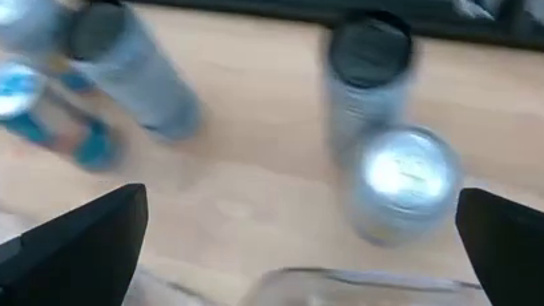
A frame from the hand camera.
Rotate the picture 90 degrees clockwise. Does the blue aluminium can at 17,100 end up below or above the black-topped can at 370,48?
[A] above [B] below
[A]
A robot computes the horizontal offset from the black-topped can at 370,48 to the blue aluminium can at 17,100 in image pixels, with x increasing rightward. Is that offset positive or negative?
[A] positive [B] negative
[B]
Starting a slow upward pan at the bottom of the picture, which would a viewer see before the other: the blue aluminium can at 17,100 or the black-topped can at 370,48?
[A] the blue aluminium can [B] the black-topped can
[A]
